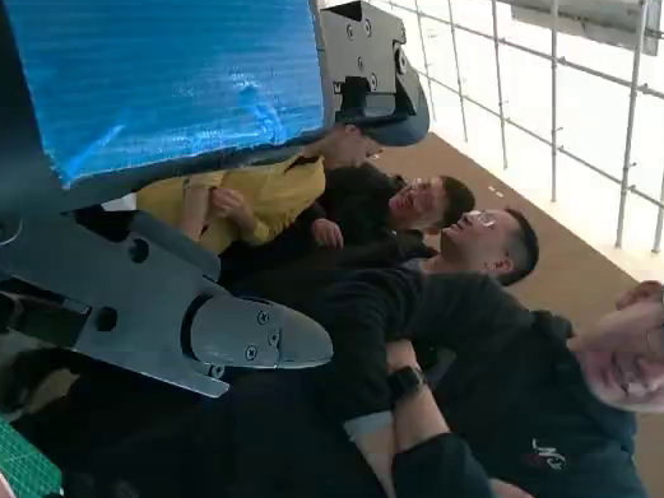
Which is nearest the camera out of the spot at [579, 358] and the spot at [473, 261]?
The spot at [579, 358] is the nearer one.
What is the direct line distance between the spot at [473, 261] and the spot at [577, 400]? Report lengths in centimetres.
48.1 cm
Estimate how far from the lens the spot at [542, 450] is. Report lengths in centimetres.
It's 63.0 cm away.
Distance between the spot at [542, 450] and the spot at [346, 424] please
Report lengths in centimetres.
Around 25.2 cm, point to point.
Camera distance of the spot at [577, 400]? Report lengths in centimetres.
The camera is 65.6 cm from the spot at [577, 400].
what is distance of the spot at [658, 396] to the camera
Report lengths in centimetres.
It's about 60.9 cm away.
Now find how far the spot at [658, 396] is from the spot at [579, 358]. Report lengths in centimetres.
My estimate is 9.7 cm.
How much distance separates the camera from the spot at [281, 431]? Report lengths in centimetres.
Its depth is about 63.9 cm.
